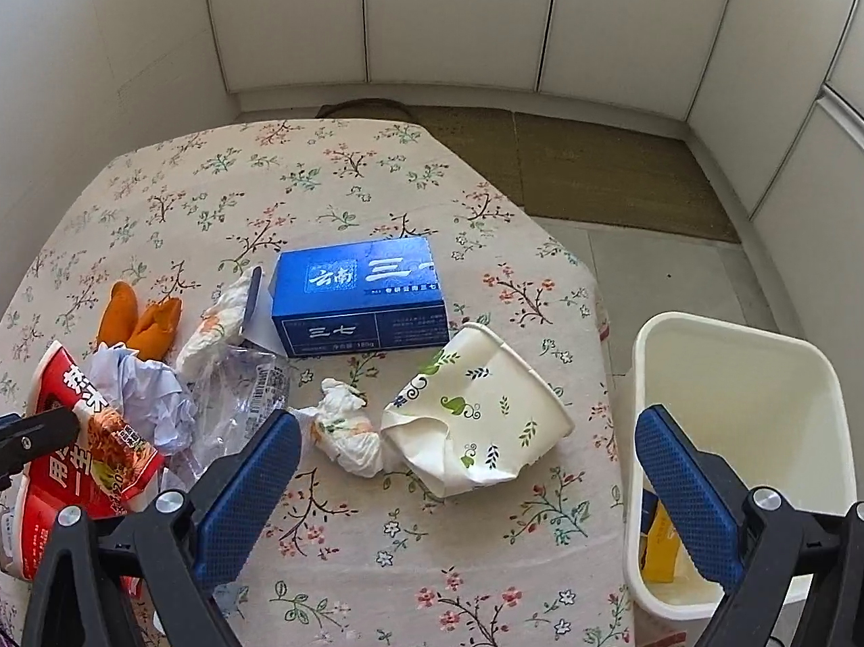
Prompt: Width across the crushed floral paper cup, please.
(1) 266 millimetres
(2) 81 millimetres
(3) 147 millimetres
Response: (2)

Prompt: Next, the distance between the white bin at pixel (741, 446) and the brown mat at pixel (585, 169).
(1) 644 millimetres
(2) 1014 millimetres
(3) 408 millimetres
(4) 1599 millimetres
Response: (1)

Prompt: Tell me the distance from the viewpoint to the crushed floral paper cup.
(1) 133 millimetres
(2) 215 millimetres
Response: (2)

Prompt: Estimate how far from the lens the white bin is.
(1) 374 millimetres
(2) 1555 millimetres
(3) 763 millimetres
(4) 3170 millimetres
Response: (1)

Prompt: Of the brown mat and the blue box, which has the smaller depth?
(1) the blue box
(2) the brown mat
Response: (1)

